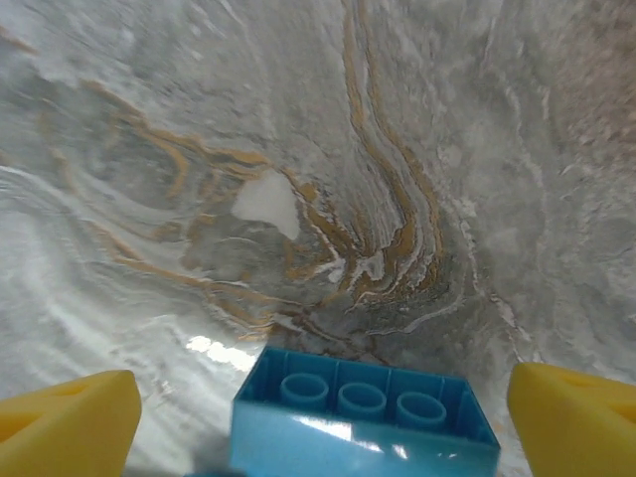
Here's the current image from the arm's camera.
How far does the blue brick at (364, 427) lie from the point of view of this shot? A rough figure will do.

90 millimetres

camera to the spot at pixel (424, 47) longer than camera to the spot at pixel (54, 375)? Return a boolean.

False

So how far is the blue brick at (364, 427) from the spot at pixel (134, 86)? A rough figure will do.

114 millimetres

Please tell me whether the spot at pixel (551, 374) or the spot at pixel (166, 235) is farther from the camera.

The spot at pixel (166, 235)

